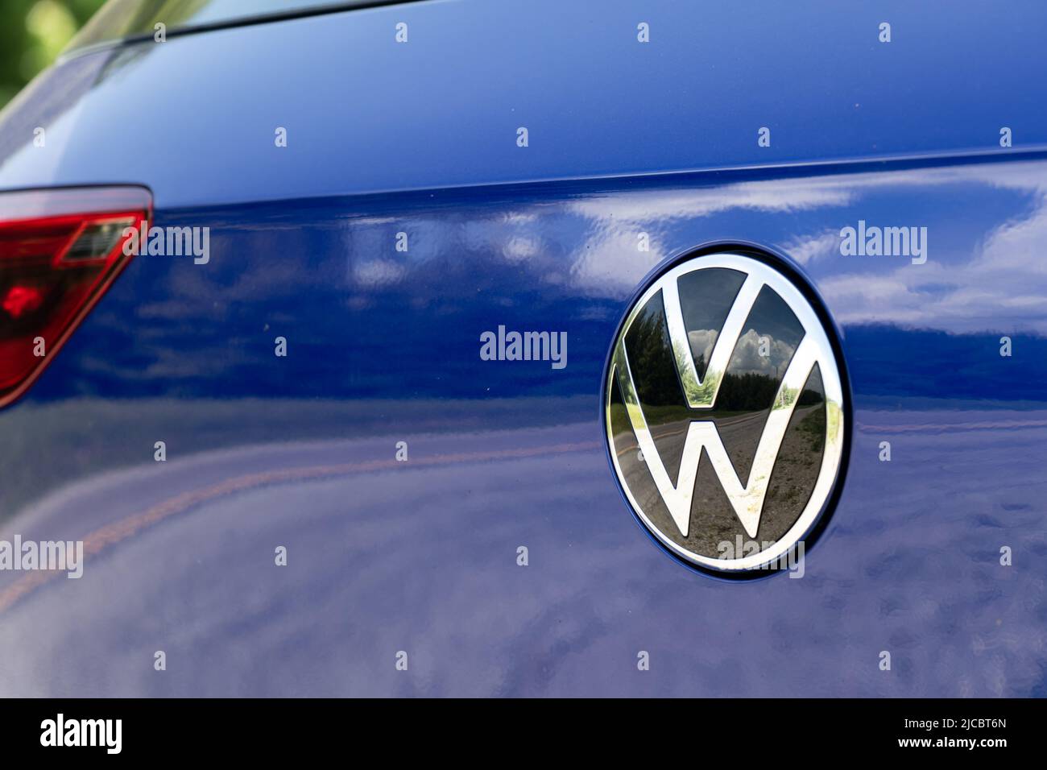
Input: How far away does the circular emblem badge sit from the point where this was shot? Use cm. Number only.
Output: 48.4
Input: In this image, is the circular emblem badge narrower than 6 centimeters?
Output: Nope.
